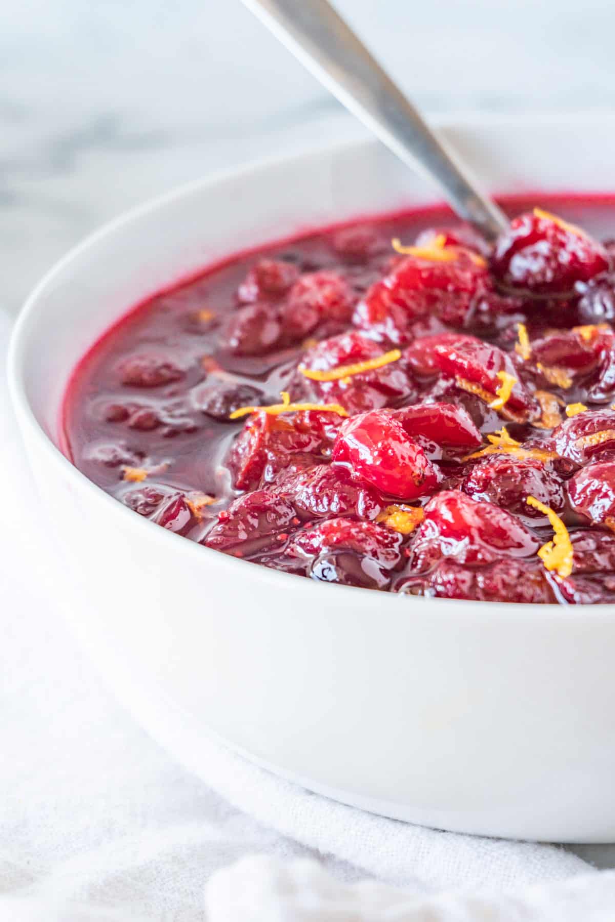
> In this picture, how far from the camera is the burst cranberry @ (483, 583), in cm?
20.1 centimetres.
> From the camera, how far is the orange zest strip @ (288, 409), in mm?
238 millimetres.
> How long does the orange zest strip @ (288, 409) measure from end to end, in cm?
1.5 centimetres.
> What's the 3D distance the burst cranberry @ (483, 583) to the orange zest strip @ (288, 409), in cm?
4.9 centimetres.
